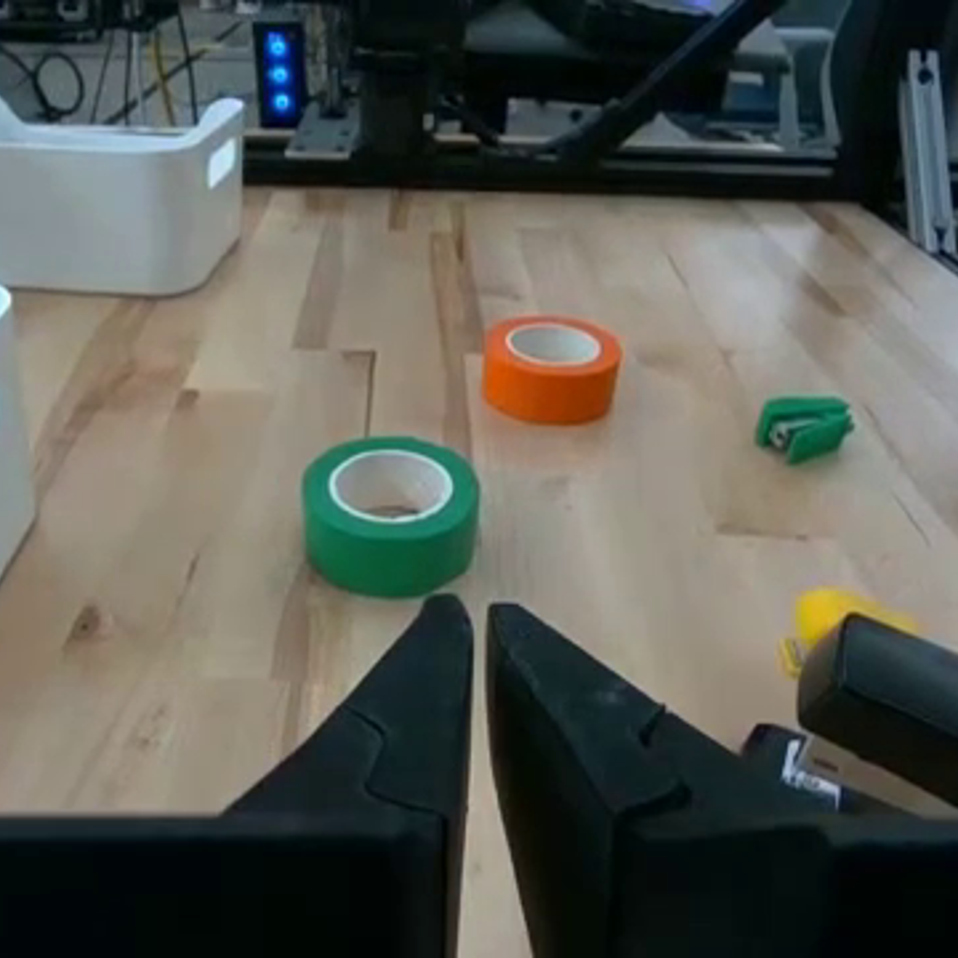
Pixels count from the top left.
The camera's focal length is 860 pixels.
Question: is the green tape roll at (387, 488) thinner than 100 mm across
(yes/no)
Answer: Yes

